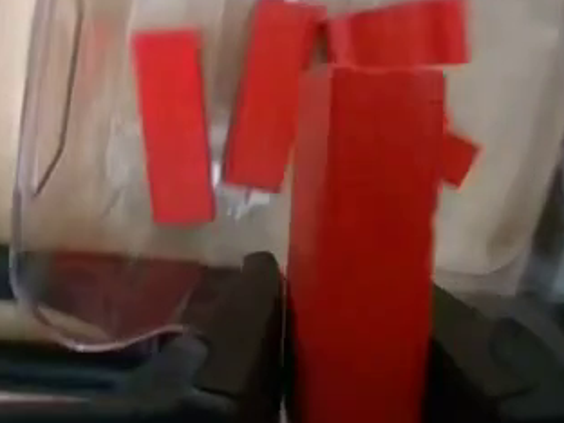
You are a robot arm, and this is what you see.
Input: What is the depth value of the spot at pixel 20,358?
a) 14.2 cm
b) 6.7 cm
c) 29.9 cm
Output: c
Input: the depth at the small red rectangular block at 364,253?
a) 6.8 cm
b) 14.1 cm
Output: a
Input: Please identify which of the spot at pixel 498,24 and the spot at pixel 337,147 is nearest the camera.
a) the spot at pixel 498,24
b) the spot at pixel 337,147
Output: b
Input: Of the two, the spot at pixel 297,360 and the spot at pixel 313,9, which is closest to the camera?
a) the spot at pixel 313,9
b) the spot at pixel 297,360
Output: b
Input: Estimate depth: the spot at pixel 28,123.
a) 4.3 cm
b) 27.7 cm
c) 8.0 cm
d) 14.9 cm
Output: b
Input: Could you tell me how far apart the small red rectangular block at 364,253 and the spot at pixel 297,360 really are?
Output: 1.8 cm
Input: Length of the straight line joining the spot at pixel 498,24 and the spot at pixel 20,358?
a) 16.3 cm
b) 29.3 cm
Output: b
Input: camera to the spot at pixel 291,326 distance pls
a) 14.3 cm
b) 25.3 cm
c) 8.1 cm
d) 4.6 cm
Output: c
